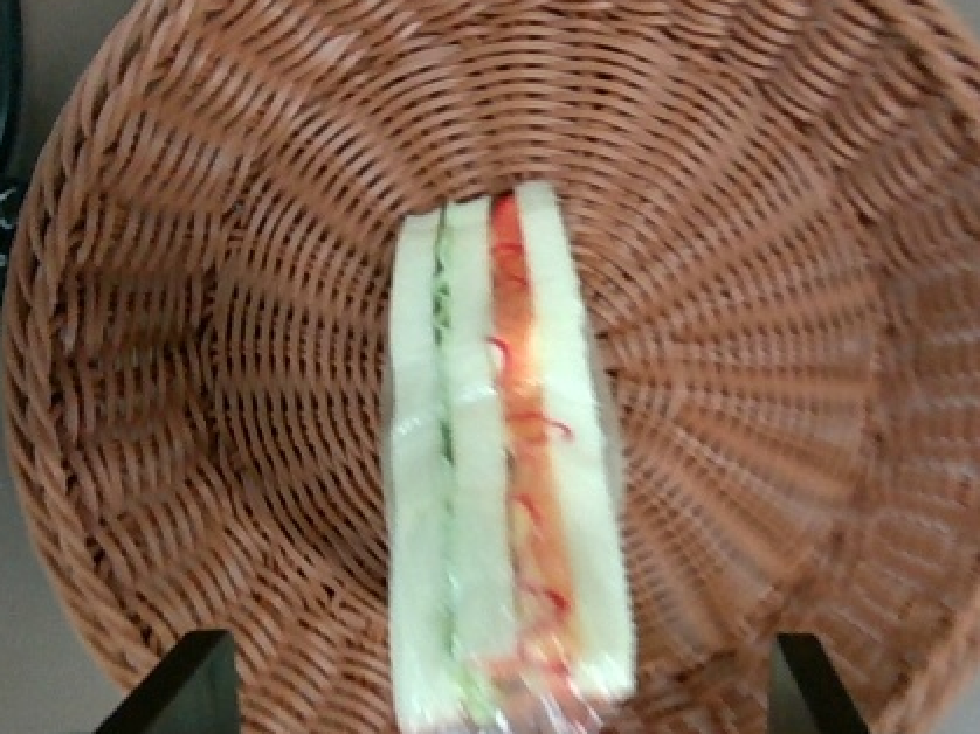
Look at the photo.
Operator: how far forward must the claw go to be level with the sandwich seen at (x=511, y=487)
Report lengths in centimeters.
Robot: 4 cm.
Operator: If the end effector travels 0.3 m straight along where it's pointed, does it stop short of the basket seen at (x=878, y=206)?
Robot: No.
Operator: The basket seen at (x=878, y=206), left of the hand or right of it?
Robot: Right.
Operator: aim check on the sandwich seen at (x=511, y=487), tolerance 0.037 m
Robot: Yes.
